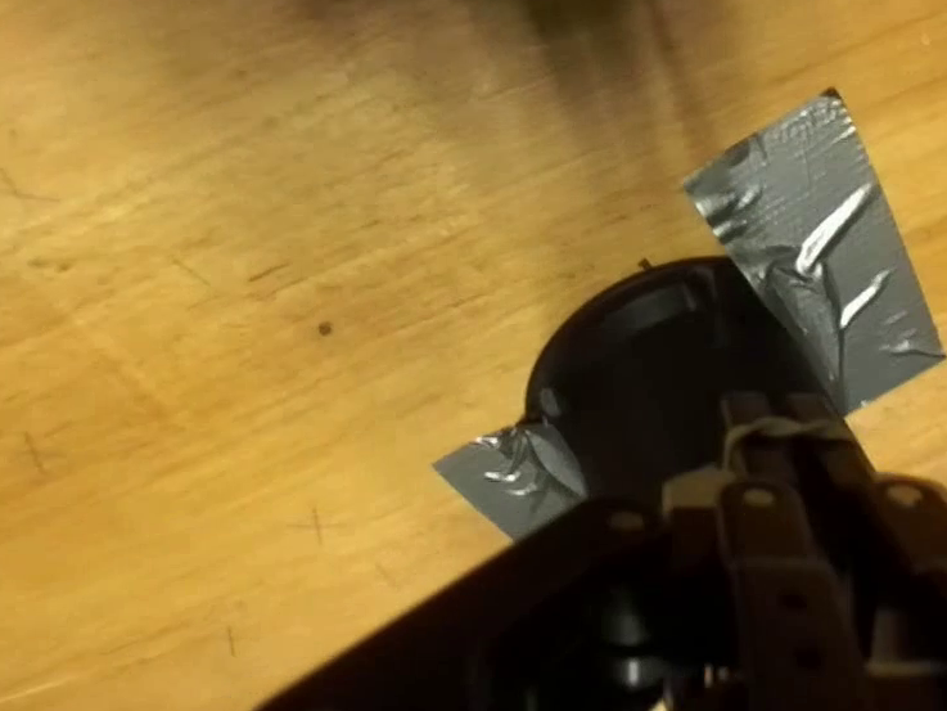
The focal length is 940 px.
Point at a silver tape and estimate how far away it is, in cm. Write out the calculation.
Pixel: (787, 197)
Edges: (762, 297), (893, 220)
Span in pixels = √((893 - 762)² + (297 - 220)²) = 152 px
Real span ≈ 4.5 cm
Depth = focal length · real span / span in pixels = 940 · 4.5 / 152 = 27.8 cm
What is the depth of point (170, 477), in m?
0.292
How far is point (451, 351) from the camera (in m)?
0.285
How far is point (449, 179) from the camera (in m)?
0.249
